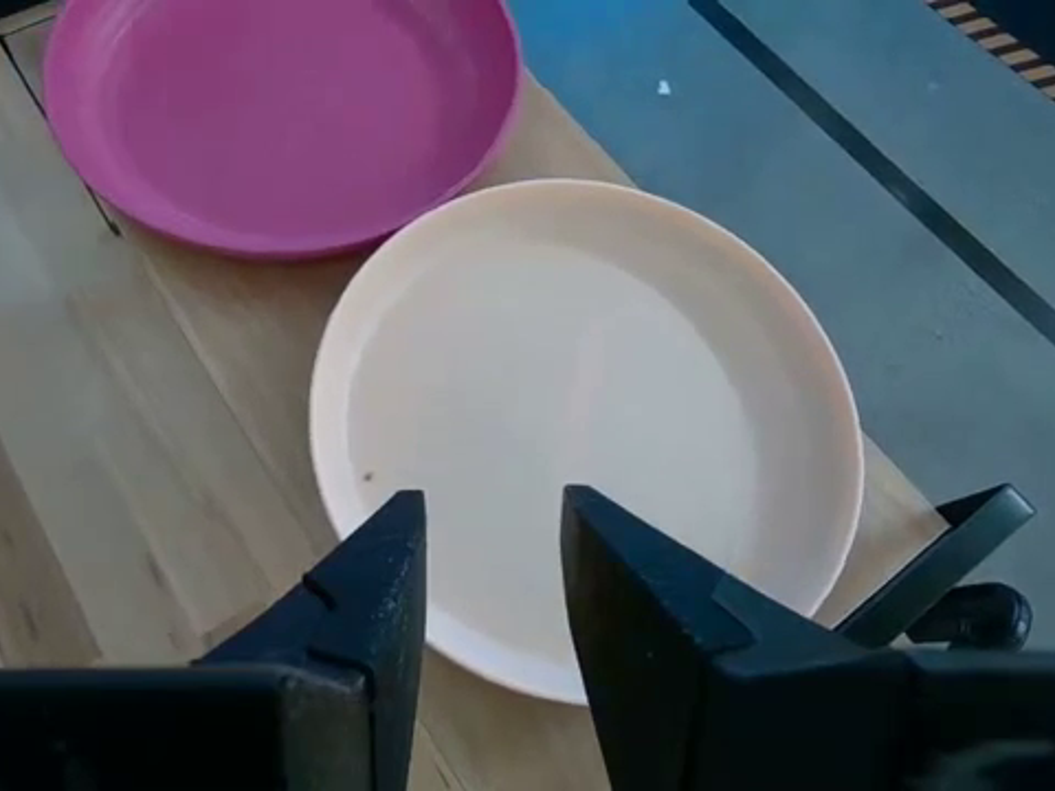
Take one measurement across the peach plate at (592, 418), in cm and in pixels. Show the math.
Physical size: about 18.5 cm
Edges: (332, 525), (822, 332)
Apparent size = sqrt((822 - 332)^2 + (525 - 332)^2) = 527 px
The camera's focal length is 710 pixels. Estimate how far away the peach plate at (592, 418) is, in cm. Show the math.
Depth = focal length * physical size / apparent size = 710 * 18.5 / 527 = 24.9 cm
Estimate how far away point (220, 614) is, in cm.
37.5
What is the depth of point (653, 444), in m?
0.264
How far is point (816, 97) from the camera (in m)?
1.726
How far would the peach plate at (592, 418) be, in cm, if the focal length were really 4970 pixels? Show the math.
Depth = focal length * physical size / apparent size = 4970 * 18.5 / 527 = 174.5 cm
